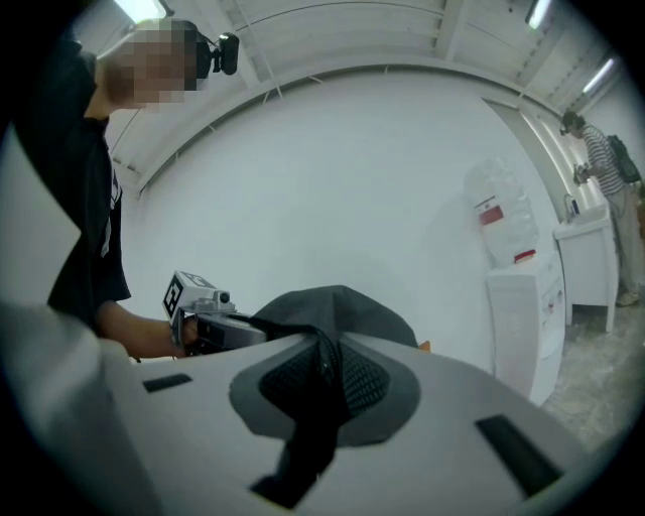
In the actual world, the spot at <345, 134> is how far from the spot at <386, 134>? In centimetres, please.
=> 25.7 cm
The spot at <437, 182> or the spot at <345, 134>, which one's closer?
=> the spot at <437, 182>
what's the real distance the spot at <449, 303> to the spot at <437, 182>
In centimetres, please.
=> 63.4 cm
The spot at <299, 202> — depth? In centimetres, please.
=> 78.5 cm
